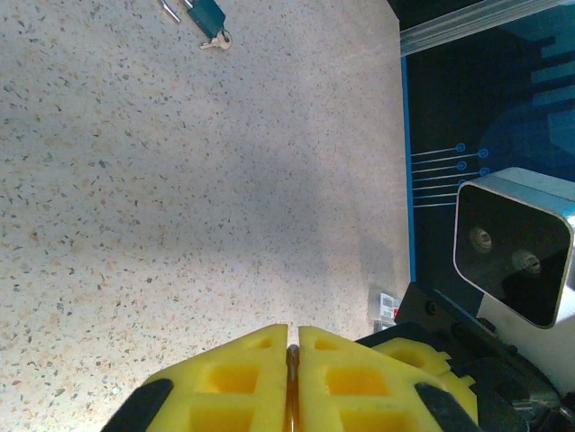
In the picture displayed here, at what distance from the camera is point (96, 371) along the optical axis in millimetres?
187

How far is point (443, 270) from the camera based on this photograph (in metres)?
0.676

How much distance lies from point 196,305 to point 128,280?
55 mm

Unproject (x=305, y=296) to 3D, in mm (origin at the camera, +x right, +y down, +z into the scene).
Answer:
(19, 82, 358)

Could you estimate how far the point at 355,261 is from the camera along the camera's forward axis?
461mm

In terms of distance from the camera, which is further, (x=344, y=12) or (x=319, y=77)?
(x=344, y=12)

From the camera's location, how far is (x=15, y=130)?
0.542ft

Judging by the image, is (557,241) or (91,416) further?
(91,416)

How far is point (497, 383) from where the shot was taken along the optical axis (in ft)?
0.373

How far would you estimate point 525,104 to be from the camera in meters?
0.629

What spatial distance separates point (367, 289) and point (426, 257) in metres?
0.271

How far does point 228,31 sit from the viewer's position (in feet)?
0.946

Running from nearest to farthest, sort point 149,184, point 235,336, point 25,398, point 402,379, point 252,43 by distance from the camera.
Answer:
point 402,379 < point 25,398 < point 149,184 < point 235,336 < point 252,43

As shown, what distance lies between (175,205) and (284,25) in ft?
0.788

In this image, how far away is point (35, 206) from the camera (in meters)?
0.170

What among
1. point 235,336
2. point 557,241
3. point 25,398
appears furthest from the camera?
point 235,336

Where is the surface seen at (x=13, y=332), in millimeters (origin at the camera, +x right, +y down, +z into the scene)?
(-125, 53, 159)

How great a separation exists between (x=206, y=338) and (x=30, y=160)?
0.510ft

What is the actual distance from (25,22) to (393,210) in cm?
53.4

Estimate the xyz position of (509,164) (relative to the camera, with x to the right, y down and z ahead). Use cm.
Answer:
(40.5, -9.4, 63.3)

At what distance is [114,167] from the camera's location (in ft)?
0.670

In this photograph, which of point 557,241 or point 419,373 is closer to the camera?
point 419,373

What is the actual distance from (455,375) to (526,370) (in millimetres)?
28
